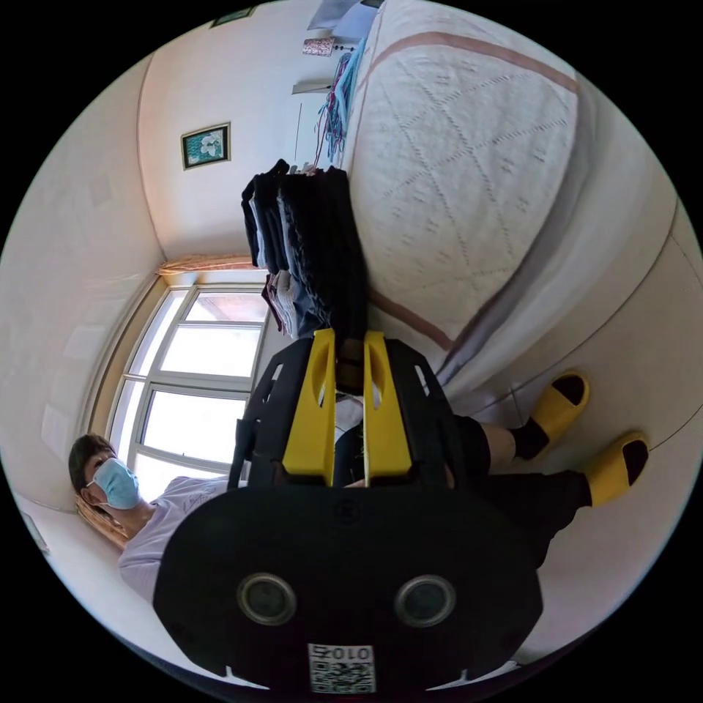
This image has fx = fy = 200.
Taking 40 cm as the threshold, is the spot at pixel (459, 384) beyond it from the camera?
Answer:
No.
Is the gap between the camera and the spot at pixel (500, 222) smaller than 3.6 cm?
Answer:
No.
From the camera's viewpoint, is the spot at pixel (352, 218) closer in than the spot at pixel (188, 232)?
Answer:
Yes.
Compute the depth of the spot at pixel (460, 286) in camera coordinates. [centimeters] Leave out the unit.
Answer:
10
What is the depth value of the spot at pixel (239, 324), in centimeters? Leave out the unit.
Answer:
202
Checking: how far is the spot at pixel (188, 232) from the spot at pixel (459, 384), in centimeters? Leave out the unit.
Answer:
312
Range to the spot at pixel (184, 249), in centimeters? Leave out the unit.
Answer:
192
